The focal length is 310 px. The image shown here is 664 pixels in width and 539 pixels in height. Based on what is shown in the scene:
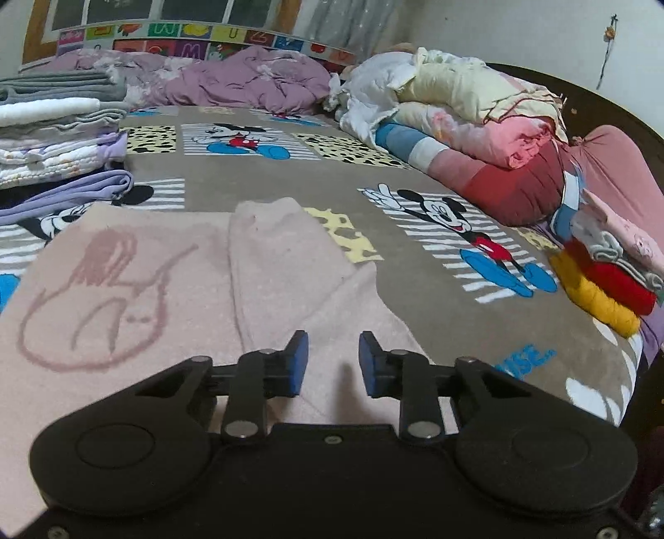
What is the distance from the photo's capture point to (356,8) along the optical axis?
51.36 inches

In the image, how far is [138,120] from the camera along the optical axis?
28.29 inches

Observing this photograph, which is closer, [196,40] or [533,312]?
[533,312]

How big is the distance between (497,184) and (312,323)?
0.624m

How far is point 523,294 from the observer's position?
381 mm

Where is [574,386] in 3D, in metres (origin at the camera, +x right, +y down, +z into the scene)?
(0.265, 0.132, 0.246)

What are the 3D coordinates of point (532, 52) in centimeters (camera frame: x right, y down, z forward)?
(90.3, -97.8, 92.6)

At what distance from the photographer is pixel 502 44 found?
1047 mm

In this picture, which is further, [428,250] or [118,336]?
[428,250]

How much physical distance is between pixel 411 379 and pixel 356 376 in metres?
0.102

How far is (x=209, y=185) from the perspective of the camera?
1.364ft

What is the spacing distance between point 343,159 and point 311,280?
539 millimetres

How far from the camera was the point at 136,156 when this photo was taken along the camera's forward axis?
46.6 cm

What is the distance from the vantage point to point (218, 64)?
3.837 feet

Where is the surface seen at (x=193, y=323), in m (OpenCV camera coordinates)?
(-0.093, 0.037, 0.186)

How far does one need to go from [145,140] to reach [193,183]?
12.17 inches

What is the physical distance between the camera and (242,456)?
5.3cm

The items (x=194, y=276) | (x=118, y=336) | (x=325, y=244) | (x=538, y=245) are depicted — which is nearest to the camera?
(x=118, y=336)

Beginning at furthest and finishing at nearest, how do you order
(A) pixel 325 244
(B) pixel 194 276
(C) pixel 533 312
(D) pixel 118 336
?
(C) pixel 533 312, (A) pixel 325 244, (B) pixel 194 276, (D) pixel 118 336

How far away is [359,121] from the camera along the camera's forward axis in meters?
1.004

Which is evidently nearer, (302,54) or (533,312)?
(533,312)

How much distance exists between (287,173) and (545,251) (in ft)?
1.954

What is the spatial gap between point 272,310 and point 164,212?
0.671 ft
